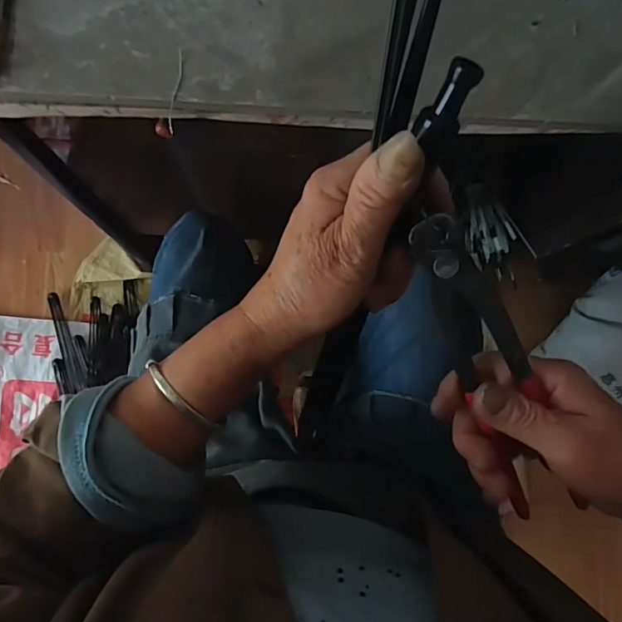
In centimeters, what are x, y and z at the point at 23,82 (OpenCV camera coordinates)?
(-18.9, -15.0, 32.0)

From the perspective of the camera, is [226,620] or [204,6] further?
[204,6]

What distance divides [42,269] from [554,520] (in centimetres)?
109.3

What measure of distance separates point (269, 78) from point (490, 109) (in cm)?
15.7

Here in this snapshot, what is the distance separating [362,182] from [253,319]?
0.283 ft

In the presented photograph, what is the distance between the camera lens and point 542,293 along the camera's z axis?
1.12 m

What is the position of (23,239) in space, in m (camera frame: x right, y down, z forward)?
(-0.650, -0.158, 1.082)

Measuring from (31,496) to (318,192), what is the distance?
20.5 cm

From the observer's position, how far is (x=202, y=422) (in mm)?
255

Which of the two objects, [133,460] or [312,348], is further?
[312,348]

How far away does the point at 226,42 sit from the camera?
0.34 metres

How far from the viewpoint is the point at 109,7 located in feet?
1.08

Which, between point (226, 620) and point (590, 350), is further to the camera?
point (590, 350)

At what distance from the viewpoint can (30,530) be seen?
0.724 feet

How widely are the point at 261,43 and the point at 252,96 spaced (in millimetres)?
41

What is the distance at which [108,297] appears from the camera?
1061 mm

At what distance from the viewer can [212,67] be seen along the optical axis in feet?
1.08

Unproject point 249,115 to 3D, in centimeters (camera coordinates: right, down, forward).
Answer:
(-4.3, -13.7, 34.2)

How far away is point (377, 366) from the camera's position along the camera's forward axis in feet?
1.69

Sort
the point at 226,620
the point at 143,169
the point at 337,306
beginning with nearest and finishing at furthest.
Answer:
the point at 226,620, the point at 337,306, the point at 143,169

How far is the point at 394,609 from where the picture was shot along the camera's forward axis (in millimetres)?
234

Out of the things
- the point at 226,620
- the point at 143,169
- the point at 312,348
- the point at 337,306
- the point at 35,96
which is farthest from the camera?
the point at 312,348

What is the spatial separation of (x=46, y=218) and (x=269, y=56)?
953mm
